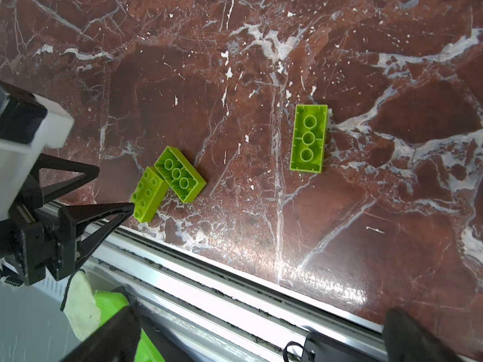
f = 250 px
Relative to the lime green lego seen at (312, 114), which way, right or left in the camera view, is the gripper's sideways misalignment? left
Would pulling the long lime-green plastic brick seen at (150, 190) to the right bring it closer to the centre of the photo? yes
